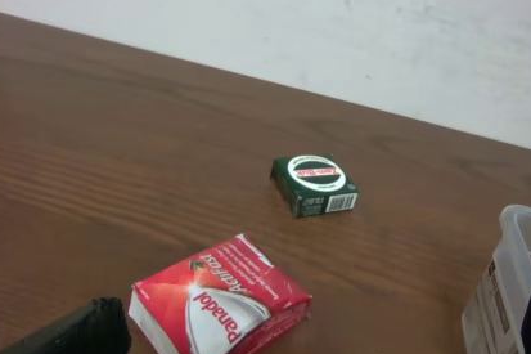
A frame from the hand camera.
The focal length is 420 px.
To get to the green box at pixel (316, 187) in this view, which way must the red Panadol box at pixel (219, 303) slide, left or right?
right
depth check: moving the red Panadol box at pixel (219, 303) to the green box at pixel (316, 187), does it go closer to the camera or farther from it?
farther
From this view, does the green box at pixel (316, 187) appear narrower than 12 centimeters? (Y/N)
Y.
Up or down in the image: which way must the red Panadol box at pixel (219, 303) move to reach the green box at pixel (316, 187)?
up
